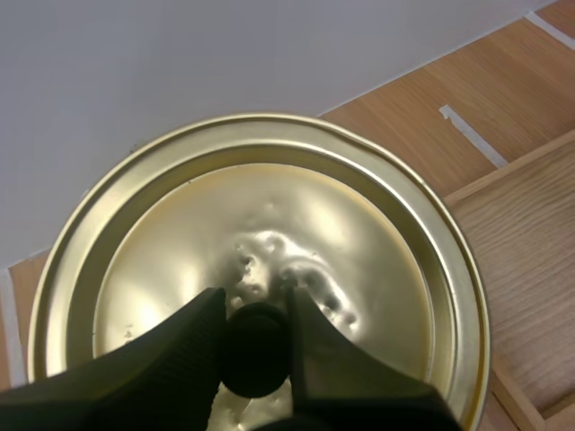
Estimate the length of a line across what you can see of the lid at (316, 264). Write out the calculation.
Actual span ≈ 16.2 cm
Edges: (60, 236), (479, 283)
Span in the image = √((479 - 60)² + (283 - 236)²) = 422 px
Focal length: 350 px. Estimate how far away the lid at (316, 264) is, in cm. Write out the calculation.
Distance = focal length × actual span / span in the image = 350 × 16.2 / 422 = 13.4 cm
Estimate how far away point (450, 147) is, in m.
0.329
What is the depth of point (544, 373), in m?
0.232
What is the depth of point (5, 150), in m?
0.236
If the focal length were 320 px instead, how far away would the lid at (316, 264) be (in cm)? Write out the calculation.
Distance = focal length × actual span / span in the image = 320 × 16.2 / 422 = 12.3 cm
